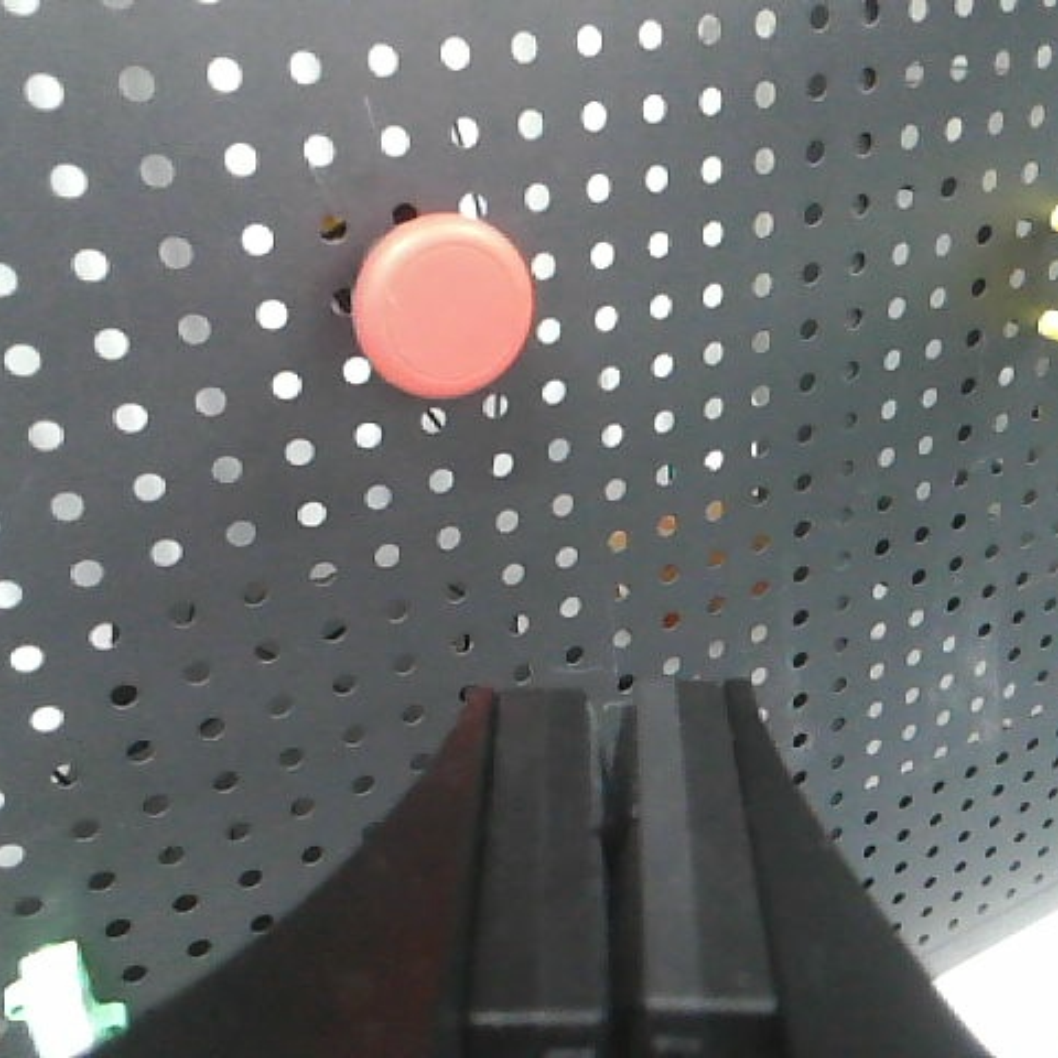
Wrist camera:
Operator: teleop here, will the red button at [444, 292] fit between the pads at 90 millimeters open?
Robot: Yes
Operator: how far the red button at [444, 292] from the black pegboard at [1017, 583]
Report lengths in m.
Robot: approx 0.255 meters
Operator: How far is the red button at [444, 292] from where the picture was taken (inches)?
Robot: Depth: 8.8 inches.
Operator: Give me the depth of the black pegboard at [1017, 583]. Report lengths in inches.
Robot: The black pegboard at [1017, 583] sits about 15.3 inches away.
